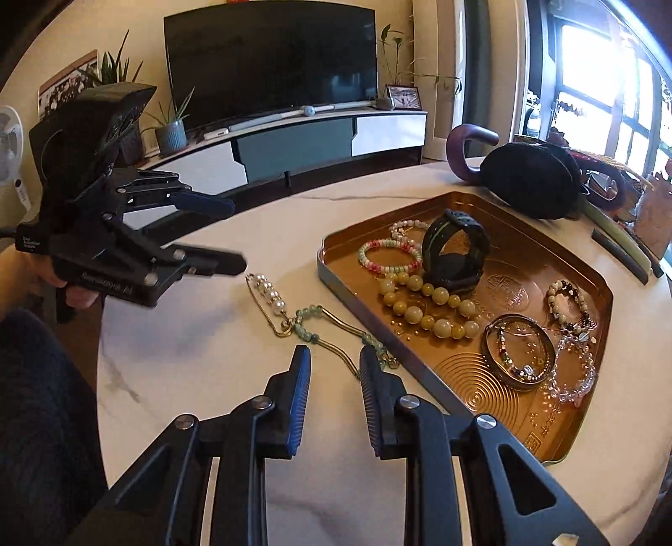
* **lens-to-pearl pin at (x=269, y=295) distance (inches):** 8
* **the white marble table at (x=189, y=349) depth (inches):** 7
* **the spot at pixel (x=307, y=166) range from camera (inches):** 46
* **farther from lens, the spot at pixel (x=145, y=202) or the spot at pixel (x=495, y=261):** spot at pixel (x=495, y=261)
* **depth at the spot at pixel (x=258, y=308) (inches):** 8
